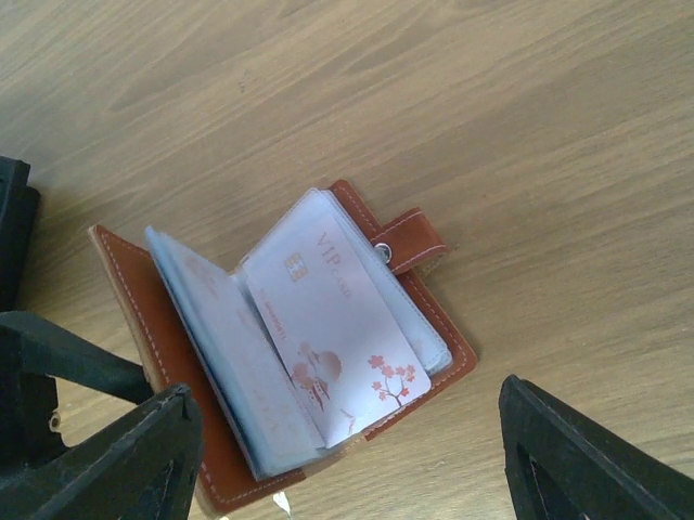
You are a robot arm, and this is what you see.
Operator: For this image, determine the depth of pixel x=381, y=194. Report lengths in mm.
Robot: Approximately 195 millimetres.
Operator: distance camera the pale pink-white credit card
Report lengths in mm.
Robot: Approximately 175 millimetres.
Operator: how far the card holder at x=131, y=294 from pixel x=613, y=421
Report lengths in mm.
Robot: Approximately 163 millimetres.
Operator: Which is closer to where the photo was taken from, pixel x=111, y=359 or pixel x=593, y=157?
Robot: Pixel x=111, y=359.
